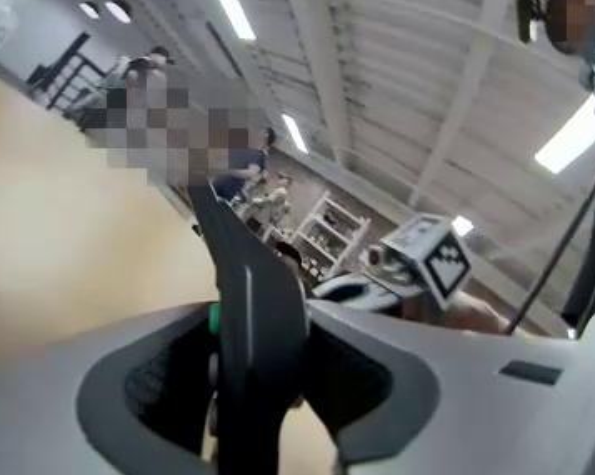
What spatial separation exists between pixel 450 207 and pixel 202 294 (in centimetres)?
471.7

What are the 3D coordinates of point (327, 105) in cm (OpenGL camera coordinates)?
(47.3, 181.2, -320.7)

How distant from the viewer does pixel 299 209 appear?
4821 millimetres

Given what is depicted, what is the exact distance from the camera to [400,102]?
2.757m

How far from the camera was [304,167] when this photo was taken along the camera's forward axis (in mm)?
5025

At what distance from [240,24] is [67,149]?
8.880 feet

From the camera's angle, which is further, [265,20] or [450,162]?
[450,162]

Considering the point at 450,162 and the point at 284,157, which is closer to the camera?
the point at 450,162

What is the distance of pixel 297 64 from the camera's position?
3.177 m

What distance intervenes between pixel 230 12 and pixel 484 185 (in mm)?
3857

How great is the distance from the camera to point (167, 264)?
44.2 centimetres

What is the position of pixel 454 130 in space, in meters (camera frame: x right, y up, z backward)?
(1.726, 1.046, -2.385)

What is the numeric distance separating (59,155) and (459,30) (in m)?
2.591

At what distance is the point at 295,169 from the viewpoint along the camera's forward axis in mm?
5003

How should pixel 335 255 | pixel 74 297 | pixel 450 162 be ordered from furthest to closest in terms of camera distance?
pixel 335 255, pixel 450 162, pixel 74 297

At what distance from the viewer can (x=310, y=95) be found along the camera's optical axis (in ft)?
12.322

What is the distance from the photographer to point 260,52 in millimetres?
3342

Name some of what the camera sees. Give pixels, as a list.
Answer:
- calculator (249, 327)
